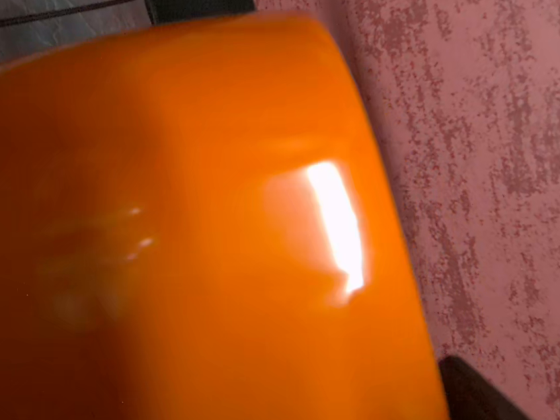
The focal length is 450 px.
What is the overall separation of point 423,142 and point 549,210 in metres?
0.102

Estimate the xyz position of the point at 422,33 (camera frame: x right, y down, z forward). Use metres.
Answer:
(0.110, -0.131, 0.353)

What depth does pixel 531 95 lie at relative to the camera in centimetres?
35.1

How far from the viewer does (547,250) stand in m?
0.395

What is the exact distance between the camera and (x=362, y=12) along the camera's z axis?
0.357m

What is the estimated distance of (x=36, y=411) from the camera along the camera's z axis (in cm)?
5.7

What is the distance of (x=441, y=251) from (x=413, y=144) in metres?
0.092

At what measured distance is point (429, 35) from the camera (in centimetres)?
35.2

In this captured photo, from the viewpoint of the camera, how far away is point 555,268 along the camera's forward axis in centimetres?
39.9

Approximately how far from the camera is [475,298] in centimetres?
42.8

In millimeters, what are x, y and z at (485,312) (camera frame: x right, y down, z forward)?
(171, 77, 430)

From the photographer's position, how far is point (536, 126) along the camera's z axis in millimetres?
359

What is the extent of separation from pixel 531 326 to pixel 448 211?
0.365 feet

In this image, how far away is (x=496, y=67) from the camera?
1.146 feet

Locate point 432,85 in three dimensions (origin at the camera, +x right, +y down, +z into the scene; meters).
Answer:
(0.119, -0.095, 0.366)
